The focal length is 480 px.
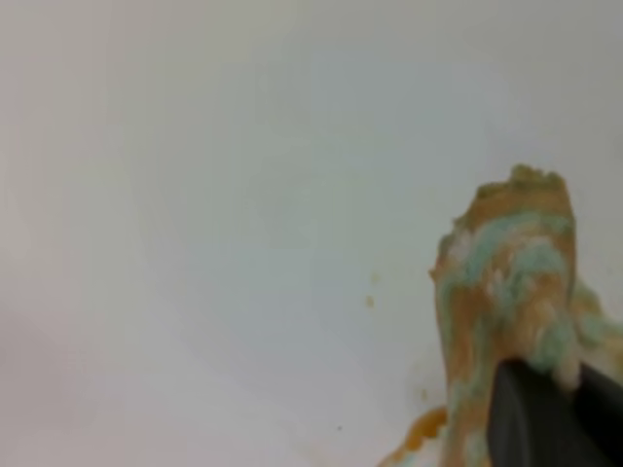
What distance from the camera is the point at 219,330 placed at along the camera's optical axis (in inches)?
9.34

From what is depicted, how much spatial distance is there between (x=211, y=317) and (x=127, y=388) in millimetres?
55

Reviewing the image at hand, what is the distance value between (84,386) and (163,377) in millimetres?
43

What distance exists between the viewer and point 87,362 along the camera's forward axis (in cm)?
24.9

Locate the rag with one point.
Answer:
[516,264]

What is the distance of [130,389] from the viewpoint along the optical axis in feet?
0.79

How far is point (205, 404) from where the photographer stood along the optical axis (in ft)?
0.75

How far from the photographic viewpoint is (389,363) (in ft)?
0.70

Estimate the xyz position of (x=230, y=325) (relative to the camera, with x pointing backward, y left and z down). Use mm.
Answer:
(-237, 40, 51)

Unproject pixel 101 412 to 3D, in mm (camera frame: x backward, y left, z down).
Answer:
(-241, 104, 95)

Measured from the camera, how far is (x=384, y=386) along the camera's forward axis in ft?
0.69

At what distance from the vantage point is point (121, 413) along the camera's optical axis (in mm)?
238

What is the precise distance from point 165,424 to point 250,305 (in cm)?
6.9

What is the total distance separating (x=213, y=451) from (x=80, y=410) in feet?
0.25

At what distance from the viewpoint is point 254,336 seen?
9.17 inches
